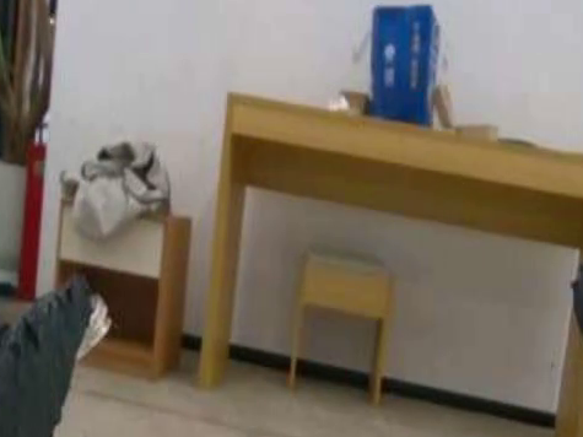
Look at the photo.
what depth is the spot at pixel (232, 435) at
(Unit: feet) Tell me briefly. 5.6 ft or so.
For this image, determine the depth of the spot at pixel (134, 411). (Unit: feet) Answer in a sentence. That's 5.7 ft.
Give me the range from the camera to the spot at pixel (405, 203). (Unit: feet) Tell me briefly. About 7.6 ft from the camera.
